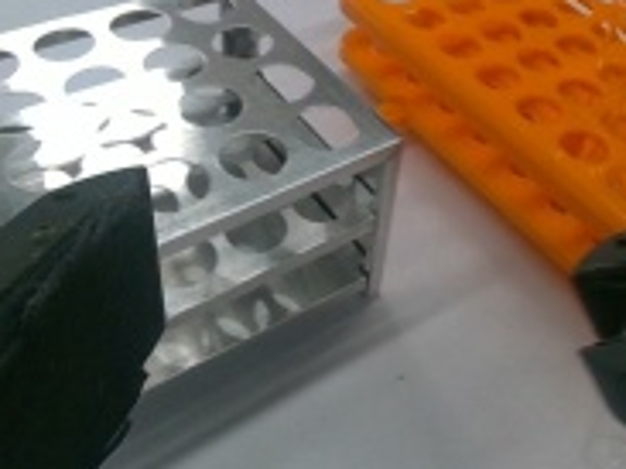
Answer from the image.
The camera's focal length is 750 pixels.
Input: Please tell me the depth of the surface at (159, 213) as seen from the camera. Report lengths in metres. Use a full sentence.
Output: The range from the camera to the surface at (159, 213) is 0.192 m.
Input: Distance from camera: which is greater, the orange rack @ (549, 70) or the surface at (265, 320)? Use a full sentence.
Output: Of the orange rack @ (549, 70) and the surface at (265, 320), the one sitting further away is the orange rack @ (549, 70).
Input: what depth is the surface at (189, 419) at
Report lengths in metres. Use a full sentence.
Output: Looking through the camera, the surface at (189, 419) is about 0.236 m away.
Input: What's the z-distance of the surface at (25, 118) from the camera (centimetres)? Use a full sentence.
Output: The surface at (25, 118) has a depth from the camera of 21.1 cm.
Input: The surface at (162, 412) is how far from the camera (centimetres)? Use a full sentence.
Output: The surface at (162, 412) is at a depth of 23.7 cm.
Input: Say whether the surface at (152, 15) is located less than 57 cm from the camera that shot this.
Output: yes
